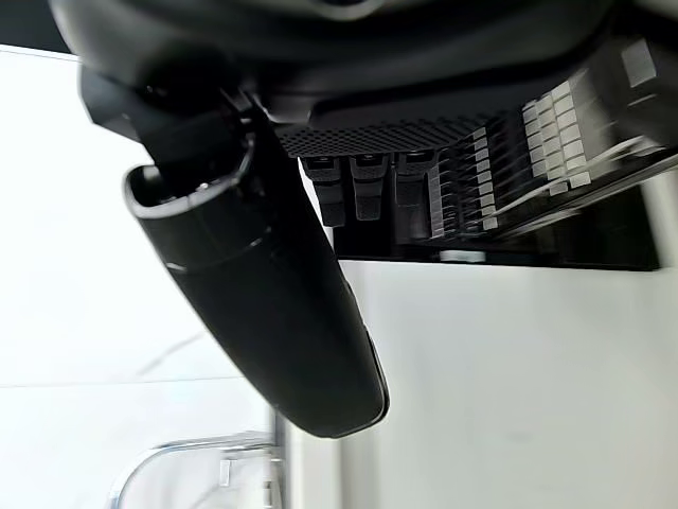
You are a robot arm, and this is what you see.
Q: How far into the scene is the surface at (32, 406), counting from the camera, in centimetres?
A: 67.3 centimetres
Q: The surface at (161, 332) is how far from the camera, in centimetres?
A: 77.4 centimetres
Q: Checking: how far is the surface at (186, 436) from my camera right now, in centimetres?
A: 73.7 centimetres
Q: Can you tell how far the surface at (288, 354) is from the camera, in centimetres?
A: 6.9 centimetres
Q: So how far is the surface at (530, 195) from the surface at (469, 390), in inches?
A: 10.6 inches
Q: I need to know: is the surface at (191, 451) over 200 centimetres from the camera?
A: no
